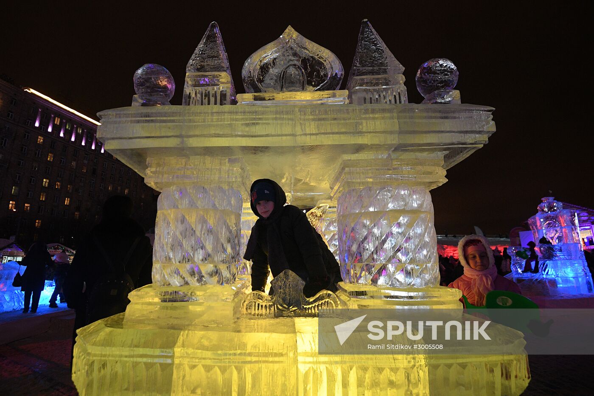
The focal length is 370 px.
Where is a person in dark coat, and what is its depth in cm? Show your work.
Position in the image: (116, 250)
Opposite edges: (73, 349), (131, 200)
Size in the image = √((131 − 73)² + (349 − 200)²) = 160 px
True size ≈ 98.7 cm
Depth = focal length × true size ÷ size in the image = 370 × 98.7 ÷ 160 = 228.2 cm
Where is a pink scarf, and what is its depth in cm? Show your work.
Position in the image: (481, 282)
Opposite edges: (479, 305), (483, 270)
Size in the image = √((483 − 479)² + (305 − 270)²) = 35 px
True size ≈ 24.9 cm
Depth = focal length × true size ÷ size in the image = 370 × 24.9 ÷ 35 = 263.2 cm
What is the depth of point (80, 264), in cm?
227.7
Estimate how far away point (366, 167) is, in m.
1.43
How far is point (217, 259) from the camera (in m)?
1.37
